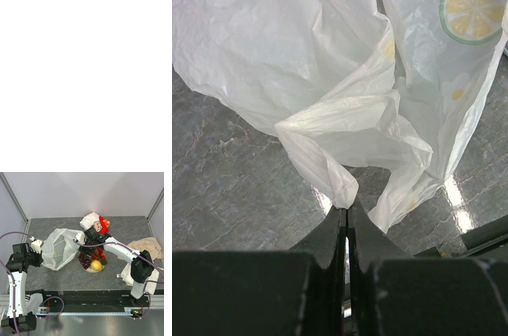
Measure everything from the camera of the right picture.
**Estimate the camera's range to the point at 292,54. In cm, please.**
22 centimetres

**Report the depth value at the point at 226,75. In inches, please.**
10 inches

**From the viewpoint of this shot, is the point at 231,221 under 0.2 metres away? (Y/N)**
N

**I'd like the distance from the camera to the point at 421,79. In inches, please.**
11 inches

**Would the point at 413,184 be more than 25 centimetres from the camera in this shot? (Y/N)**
N

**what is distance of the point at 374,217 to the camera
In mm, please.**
164 millimetres

